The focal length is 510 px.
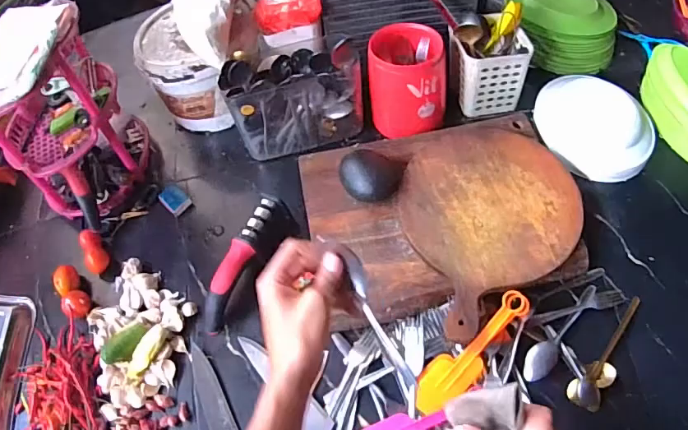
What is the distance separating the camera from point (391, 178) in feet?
2.332

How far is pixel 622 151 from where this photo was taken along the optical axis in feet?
2.356

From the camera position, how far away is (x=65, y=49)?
0.592 m

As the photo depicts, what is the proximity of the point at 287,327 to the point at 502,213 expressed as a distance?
38.3 cm

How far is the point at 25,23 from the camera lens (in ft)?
1.955

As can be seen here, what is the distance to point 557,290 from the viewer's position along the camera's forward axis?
25.47 inches

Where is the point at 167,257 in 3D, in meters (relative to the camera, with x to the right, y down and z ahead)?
(-0.274, 0.062, 0.748)

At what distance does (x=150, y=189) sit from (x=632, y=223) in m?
0.792

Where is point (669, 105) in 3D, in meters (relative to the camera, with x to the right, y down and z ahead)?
(0.555, -0.204, 0.727)

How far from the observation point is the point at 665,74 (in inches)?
28.81

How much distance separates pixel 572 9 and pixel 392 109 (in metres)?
0.429

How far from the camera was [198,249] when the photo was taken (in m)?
0.758

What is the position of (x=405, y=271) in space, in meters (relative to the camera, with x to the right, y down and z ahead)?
(0.081, 0.075, 0.663)

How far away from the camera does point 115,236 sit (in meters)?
0.784

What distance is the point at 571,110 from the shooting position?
769mm
